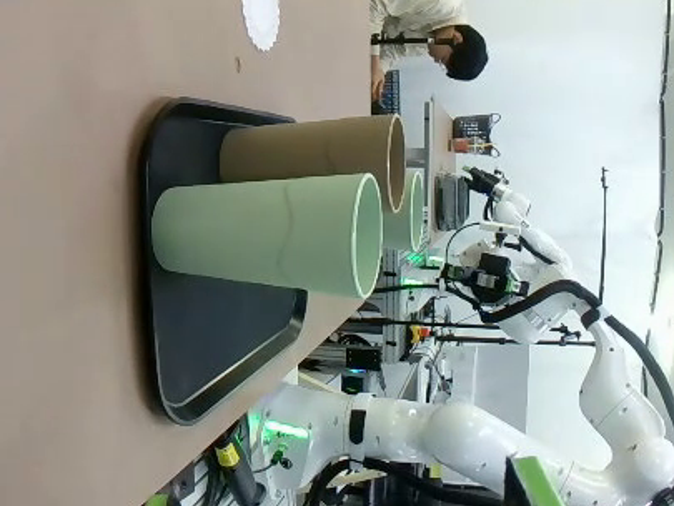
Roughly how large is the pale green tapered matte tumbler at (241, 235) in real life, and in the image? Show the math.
Physical size ~ 16.2 cm
Endpoints: (152, 235), (380, 235)
Size in pixels = 380 - 152 = 228 px
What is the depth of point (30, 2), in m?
0.275
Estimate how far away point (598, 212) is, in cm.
323.9
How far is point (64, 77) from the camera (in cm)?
31.3
